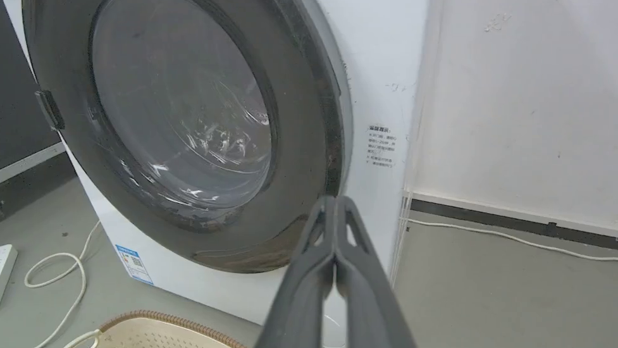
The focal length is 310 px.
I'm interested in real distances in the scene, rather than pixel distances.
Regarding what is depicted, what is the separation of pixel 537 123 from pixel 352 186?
62.3 cm

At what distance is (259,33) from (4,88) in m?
1.12

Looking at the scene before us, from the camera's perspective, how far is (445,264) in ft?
2.56

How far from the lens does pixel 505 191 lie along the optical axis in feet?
2.70

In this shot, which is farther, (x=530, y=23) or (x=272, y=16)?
(x=530, y=23)

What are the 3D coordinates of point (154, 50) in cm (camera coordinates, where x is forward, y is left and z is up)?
(42.8, 20.4, 16.4)

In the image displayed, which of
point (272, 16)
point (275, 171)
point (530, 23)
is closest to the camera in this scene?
point (272, 16)

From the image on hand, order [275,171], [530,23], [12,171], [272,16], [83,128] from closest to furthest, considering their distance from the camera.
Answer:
[272,16] → [275,171] → [83,128] → [530,23] → [12,171]

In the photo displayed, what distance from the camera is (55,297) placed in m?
0.75

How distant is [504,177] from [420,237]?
0.28 metres

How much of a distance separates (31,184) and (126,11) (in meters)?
1.25

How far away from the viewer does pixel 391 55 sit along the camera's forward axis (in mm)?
283

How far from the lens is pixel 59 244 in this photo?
925 millimetres

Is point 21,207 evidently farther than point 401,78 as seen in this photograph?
Yes

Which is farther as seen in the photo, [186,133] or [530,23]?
[530,23]

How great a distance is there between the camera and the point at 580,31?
23.72 inches

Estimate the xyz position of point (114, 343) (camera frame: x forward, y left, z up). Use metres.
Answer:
(0.521, 0.328, -0.285)

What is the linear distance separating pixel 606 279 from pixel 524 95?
1.646ft

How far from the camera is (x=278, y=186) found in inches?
14.51

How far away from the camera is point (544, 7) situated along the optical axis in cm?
60.9

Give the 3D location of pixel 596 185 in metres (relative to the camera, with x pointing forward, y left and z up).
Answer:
(0.719, -0.721, -0.026)

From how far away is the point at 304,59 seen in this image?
27.8cm

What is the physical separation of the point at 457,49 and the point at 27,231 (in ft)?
4.42
